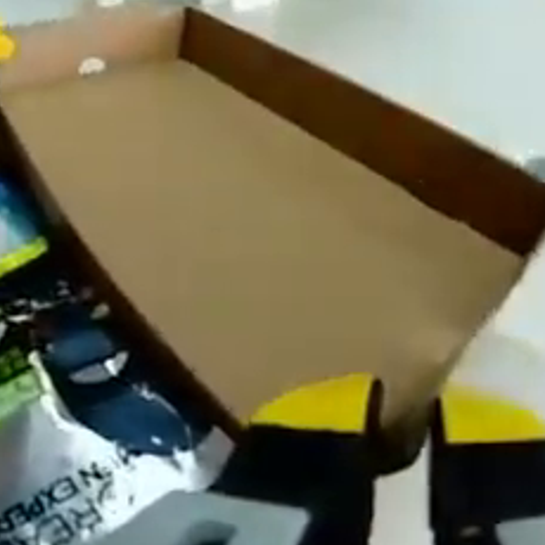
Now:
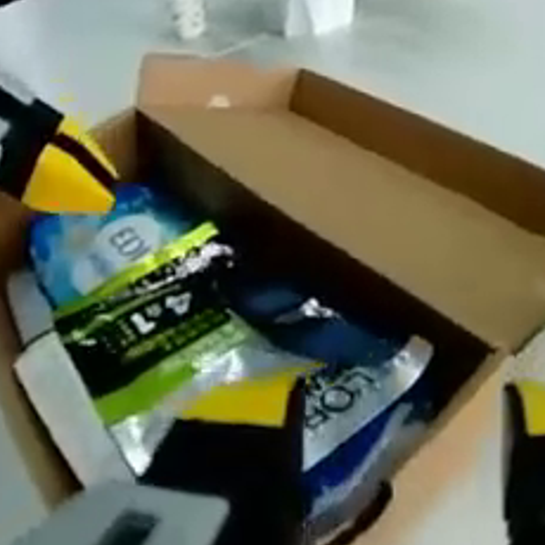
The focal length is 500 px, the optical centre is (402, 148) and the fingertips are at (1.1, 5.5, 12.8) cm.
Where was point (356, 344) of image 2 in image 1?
[152, 424]
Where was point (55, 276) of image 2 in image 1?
out of view
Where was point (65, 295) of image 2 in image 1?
out of view
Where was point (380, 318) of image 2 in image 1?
[187, 393]
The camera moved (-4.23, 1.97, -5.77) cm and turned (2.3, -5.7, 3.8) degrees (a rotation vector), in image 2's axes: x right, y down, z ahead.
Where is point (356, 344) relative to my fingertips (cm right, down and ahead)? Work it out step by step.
In image 1: (152, 424)
Lens distortion: too large to triangulate
Depth by eye ≈ 18.9 cm
Right of the camera ≈ -1.8 cm
Down from the camera ≈ 7.9 cm
From the fingertips = (right, down, depth) - fingertips = (-1.8, 7.9, 18.9) - (1.1, 5.5, 12.8) = (-2.9, 2.4, 6.1) cm
Between the fingers? no
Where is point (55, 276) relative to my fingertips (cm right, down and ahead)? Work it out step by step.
In image 1: out of view, so can't triangulate
Depth by eye ≈ 24.4 cm
Right of the camera ≈ -21.1 cm
Down from the camera ≈ 7.8 cm
From the fingertips = (right, down, depth) - fingertips = (-21.1, 7.8, 24.4) - (1.1, 5.5, 12.8) = (-22.2, 2.3, 11.6) cm
Between the fingers? no
